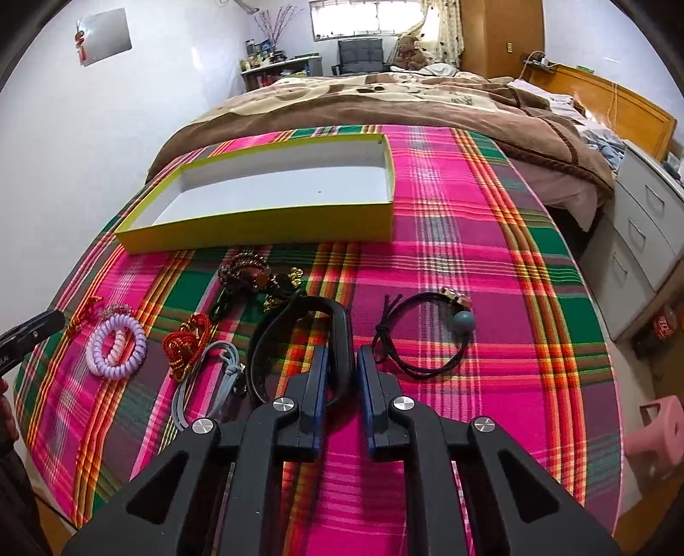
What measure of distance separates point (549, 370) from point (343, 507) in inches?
5.08

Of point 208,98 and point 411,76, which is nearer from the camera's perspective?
point 411,76

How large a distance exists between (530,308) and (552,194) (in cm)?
74.9

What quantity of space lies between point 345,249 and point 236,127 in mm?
781

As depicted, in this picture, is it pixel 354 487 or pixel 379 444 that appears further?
pixel 354 487

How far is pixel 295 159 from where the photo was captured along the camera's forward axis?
0.920 feet

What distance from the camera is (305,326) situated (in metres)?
0.148

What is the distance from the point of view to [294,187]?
0.251 m

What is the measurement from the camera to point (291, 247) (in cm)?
19.4

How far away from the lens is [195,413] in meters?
0.118

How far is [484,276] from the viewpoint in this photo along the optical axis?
0.512 ft

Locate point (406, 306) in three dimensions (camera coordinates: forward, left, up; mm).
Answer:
(150, -39, -11)

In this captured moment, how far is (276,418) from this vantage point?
6.8 centimetres

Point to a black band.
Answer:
(299, 338)

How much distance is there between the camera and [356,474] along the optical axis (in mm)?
95

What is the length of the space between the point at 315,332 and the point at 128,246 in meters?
0.232

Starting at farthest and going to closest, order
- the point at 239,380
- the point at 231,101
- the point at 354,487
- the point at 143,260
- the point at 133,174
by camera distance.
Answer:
the point at 133,174, the point at 231,101, the point at 143,260, the point at 239,380, the point at 354,487

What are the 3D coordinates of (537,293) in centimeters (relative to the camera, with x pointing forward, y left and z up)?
(14.1, -13.3, -0.4)
